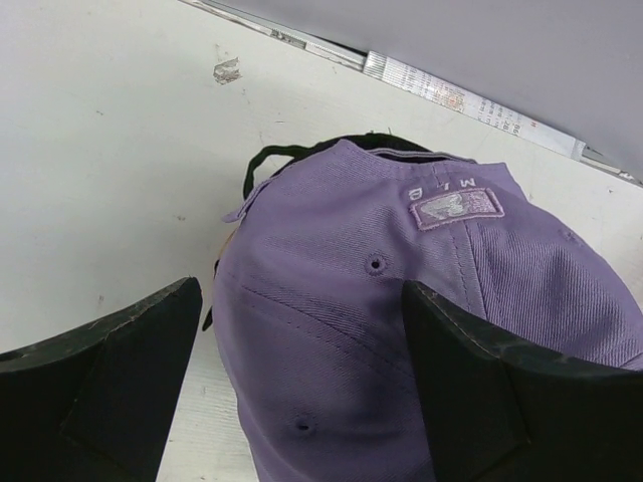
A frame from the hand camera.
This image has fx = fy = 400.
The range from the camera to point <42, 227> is thirteen inches.
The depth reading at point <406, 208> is six inches.
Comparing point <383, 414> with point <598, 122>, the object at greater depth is point <598, 122>.
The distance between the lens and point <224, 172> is fifteen inches.
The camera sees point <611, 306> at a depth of five inches.
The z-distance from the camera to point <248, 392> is six inches.
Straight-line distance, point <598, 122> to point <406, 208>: eighteen inches.
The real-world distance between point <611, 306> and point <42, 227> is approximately sixteen inches.
